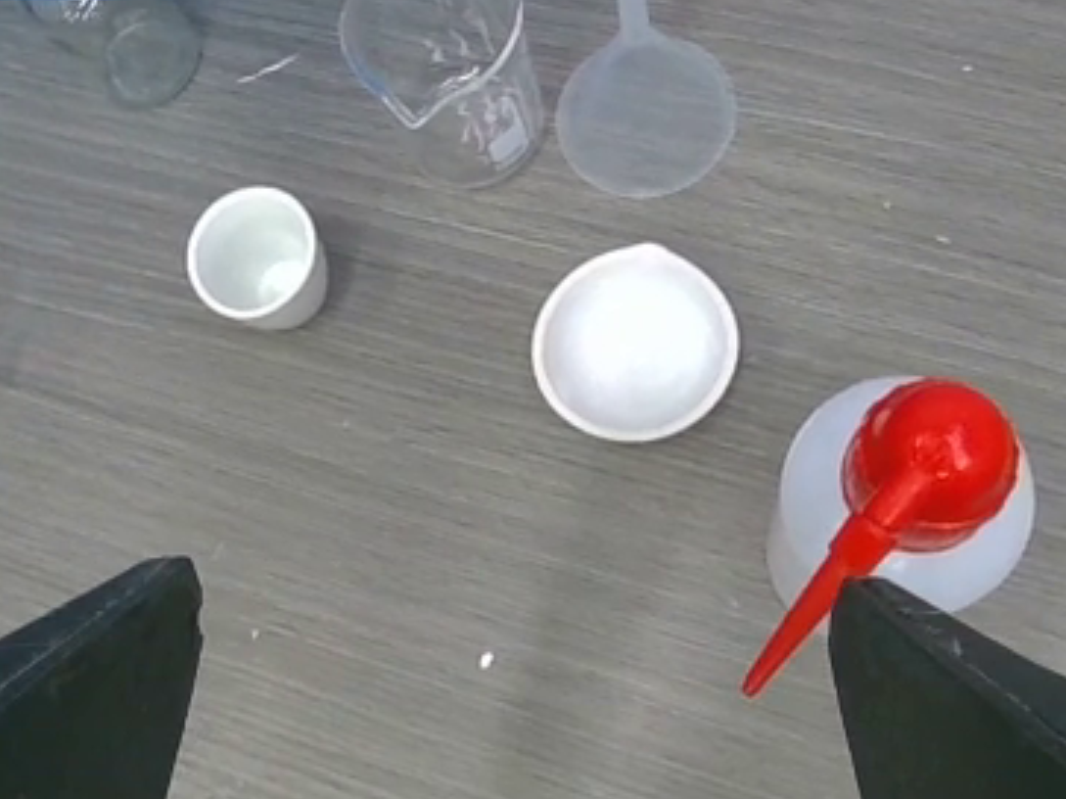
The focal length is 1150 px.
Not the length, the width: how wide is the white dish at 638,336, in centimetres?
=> 6.5 centimetres
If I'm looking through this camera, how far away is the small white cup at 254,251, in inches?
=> 15.6 inches
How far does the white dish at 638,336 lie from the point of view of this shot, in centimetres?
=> 37.9 centimetres
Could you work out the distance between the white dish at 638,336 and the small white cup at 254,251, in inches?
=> 5.4 inches
